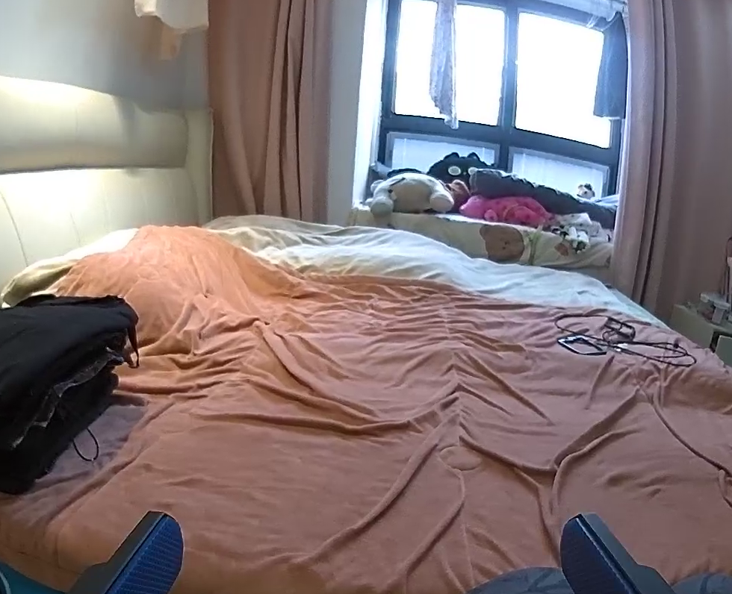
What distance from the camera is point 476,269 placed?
161.2cm

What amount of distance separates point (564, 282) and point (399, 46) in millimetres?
1758

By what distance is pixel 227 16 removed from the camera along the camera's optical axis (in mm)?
1653

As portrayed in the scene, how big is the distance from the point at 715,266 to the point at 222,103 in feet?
7.579

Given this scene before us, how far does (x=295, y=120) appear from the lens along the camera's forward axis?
183.4 cm

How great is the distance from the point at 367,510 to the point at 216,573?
0.521 ft

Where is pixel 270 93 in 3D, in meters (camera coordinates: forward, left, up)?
(1.781, 0.389, 0.868)

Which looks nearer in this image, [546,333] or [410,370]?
[410,370]

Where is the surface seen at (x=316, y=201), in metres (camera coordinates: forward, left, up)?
(1.974, 0.212, 0.417)

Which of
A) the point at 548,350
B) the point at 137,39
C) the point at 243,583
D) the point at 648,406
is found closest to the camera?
the point at 243,583

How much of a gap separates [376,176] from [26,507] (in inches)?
92.83

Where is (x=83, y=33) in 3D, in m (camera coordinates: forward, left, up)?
(1.058, 0.845, 0.863)

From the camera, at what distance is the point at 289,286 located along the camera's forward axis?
3.884 ft

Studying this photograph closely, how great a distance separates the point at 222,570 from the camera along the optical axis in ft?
1.031

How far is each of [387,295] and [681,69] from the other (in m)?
1.917

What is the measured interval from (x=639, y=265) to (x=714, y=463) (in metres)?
1.499

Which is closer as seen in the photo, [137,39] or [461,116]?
[137,39]

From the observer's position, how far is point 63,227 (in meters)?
1.008

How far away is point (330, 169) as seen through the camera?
1.966 metres

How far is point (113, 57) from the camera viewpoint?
123.0 cm

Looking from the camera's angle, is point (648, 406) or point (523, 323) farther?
point (523, 323)

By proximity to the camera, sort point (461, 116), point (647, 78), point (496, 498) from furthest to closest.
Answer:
point (461, 116)
point (647, 78)
point (496, 498)

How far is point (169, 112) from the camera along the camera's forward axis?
1588 millimetres
